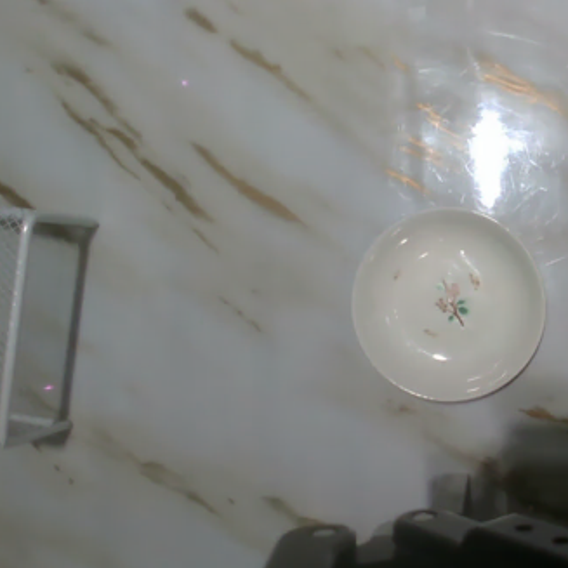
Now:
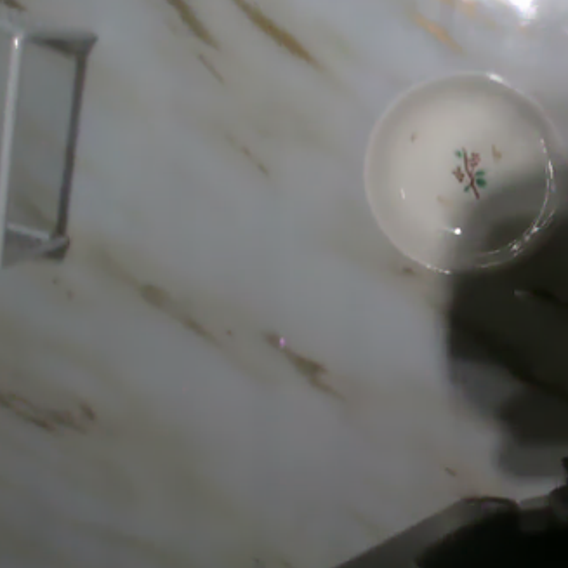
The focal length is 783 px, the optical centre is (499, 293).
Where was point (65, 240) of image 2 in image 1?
[67, 424]
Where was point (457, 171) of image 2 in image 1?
[440, 302]
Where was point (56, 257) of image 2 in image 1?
[58, 443]
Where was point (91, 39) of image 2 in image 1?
[93, 225]
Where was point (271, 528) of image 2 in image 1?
out of view
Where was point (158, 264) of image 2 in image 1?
[158, 435]
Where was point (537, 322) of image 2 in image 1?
[537, 442]
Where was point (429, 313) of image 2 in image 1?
[430, 448]
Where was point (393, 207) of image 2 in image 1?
[383, 345]
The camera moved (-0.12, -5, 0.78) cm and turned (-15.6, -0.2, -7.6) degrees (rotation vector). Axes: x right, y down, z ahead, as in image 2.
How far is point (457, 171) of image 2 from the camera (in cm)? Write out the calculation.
Match in image 1: (440, 302)
Lens distortion: small
Corrected for the turn = (440, 302) rotated by (15.6, 0.2, 7.6) degrees = (455, 77)
Parallax in y = 77 - 171 = -94 px
Pixels from centre = 77 - 293 = -216 px
Depth = (focal length * move down - pixels from centre * move ahead) / parallax = (783 * (-5) - (-216) * 0.78) / (-94) = (-3915 - (-168.48)) / (-94) = -3746.52 / (-94) = 39.9 cm
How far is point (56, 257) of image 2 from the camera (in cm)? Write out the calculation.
Match in image 1: (58, 443)
Lens distortion: small
Corrected for the turn = (58, 443) rotated by (15.6, 0.2, 7.6) degrees = (62, 169)
Parallax in y = 169 - 257 = -88 px
Pixels from centre = 169 - 293 = -124 px
Depth = (focal length * move down - pixels from centre * move ahead) / parallax = (783 * (-5) - (-124) * 0.78) / (-88) = (-3915 - (-96.72)) / (-88) = -3818.28 / (-88) = 43.4 cm
